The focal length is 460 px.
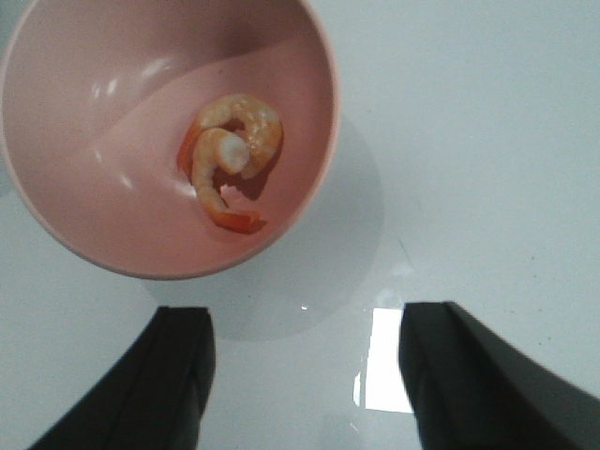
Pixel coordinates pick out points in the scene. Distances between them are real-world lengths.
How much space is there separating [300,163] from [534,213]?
0.120 metres

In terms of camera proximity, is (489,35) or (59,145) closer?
(59,145)

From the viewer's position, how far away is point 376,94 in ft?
0.770

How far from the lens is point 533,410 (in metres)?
0.074

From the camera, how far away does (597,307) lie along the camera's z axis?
226mm

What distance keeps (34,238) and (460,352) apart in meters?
0.234

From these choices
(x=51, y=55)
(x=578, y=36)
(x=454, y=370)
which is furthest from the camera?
(x=578, y=36)

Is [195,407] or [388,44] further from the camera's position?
[388,44]

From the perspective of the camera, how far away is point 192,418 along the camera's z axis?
0.326 feet

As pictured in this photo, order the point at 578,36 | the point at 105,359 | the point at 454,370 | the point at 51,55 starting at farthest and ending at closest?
the point at 105,359, the point at 578,36, the point at 51,55, the point at 454,370

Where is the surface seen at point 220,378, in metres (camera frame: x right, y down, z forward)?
(-0.040, 0.086, 0.243)

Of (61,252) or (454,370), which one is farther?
(61,252)

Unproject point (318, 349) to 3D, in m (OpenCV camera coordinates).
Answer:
(0.011, 0.070, 0.238)

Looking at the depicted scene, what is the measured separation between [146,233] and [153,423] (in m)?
0.146

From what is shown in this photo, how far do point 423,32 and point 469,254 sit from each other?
11.3 cm

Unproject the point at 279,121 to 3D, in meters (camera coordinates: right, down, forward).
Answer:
(-0.008, -0.045, 0.223)

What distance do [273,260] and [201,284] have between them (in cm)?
4.1

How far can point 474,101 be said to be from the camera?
231mm

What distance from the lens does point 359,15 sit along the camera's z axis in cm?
23.5

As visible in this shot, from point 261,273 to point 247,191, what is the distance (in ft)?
0.147

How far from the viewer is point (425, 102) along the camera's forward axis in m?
0.233

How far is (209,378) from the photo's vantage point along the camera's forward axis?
11.6cm

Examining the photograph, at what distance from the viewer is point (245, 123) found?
22.3cm
